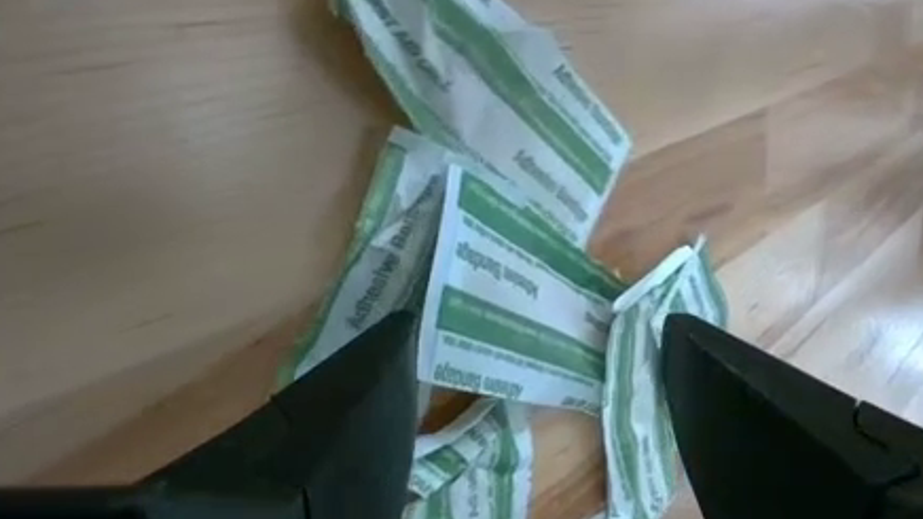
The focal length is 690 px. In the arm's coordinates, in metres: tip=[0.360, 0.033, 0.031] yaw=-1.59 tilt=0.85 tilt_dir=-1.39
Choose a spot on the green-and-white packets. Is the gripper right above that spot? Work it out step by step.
Green-and-white packets: at (513, 299)
Spot straight below the gripper: (456, 319)
Offset right in the image ~ 0.015 m
Offset up in the image ~ -0.001 m
Image right, in the arm's axes = (cos(yaw), sin(yaw)) = (cos(-1.59), sin(-1.59)) = (-0.019, -1.000)
Image up, in the arm's axes = (-sin(yaw), cos(yaw)) = (1.000, -0.019)
Move = offset right * image right + offset up * image up = 0.015 * (-0.019, -1.000) + (-0.001) * (1.000, -0.019) = (-0.001, -0.015) m
Goal = tip + move = (0.360, 0.033) + (-0.001, -0.015) = (0.359, 0.018) m
Distance to move = sqrt((-0.001)**2 + (-0.015)**2) = 0.015 m
Lined up (within 0.02 m)? 0.015 < 0.02, so yes
